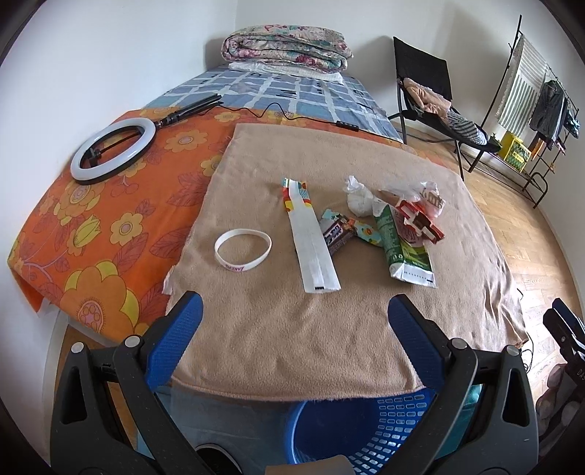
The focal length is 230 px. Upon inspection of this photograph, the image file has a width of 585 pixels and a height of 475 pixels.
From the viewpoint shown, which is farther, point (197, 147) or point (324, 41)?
point (324, 41)

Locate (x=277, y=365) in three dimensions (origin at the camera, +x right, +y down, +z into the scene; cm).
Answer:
(-1.6, 13.4, 19.4)

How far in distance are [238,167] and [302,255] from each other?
0.204m

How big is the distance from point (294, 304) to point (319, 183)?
0.701 ft

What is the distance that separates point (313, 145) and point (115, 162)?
41.2 centimetres

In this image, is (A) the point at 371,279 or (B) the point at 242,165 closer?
(A) the point at 371,279

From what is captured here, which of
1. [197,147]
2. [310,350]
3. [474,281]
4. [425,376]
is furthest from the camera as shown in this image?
[197,147]

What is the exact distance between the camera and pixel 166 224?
0.285 metres

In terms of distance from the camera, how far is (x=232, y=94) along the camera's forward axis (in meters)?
0.686

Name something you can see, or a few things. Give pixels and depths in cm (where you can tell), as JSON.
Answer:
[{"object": "white rubber wristband", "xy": [243, 250], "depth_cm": 26.9}, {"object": "blue perforated plastic basket", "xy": [366, 431]}, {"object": "black stand", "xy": [177, 116], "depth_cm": 46.4}, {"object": "dark brown snack wrapper", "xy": [338, 232], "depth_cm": 28.2}, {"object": "orange flowered sheet", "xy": [110, 219], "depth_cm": 27.4}, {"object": "tan fleece blanket", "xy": [329, 329], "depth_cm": 22.6}]

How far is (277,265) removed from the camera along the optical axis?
0.863 ft

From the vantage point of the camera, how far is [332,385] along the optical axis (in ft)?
0.604

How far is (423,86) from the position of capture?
3.442ft

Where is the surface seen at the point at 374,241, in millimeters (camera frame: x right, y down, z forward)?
(114, 15, 301)

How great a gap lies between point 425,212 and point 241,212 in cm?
28.3

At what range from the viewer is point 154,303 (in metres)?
0.215

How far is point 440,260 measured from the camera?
0.311m

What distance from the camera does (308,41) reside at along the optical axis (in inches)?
33.48
